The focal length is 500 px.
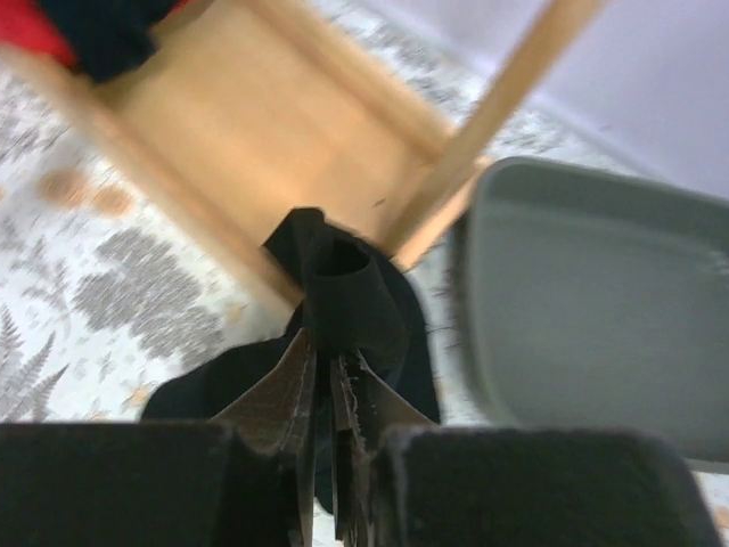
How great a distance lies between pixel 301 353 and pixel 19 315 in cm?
33.8

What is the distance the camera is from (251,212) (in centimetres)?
42.7

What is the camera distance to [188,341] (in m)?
0.378

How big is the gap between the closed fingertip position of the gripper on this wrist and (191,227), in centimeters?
27.3

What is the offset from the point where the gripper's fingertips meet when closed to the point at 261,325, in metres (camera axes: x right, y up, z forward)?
(-0.072, -0.023, 0.250)

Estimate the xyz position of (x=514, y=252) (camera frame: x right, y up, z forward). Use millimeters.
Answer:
(144, 20, 489)

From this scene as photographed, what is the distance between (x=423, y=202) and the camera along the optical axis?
1.116 feet

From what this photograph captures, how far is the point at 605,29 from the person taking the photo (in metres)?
0.505

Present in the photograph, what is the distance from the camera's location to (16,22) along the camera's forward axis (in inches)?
13.99

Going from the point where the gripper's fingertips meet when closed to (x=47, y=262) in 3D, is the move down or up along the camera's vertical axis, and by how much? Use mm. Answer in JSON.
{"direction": "up", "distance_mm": 28}

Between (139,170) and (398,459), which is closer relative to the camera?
(398,459)

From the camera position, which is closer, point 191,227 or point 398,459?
point 398,459

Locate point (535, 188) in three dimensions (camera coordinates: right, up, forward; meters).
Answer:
(0.161, 0.080, 0.481)

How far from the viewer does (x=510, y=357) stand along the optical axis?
44.9cm

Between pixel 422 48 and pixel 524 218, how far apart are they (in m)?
0.234

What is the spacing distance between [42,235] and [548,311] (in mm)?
447

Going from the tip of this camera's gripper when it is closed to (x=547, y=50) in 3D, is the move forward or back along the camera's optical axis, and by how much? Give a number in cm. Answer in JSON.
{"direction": "forward", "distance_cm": 7.0}

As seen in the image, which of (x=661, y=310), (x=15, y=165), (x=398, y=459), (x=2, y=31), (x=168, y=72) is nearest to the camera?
(x=398, y=459)

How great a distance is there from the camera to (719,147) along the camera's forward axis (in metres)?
0.559

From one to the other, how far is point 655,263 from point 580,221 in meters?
0.096

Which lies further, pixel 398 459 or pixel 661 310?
pixel 661 310

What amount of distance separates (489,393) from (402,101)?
0.273 metres

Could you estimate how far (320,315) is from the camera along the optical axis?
0.126m

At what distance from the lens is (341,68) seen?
492 millimetres

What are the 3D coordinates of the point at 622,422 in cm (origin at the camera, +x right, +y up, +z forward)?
(23.1, -13.4, 45.7)

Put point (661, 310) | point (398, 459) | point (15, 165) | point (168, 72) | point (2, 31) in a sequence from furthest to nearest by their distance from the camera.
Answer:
point (661, 310) > point (168, 72) > point (15, 165) > point (2, 31) > point (398, 459)

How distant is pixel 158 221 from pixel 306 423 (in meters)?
0.373
